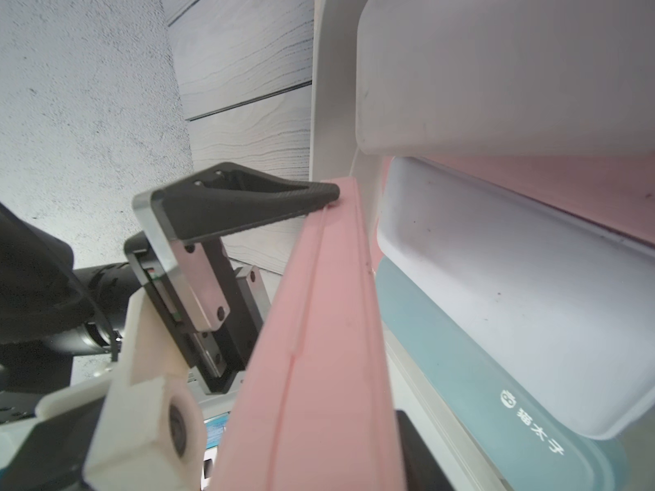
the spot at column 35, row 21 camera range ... 42.6 cm
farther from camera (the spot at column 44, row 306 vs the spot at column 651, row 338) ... the spot at column 44, row 306
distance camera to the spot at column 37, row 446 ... 7.6 cm
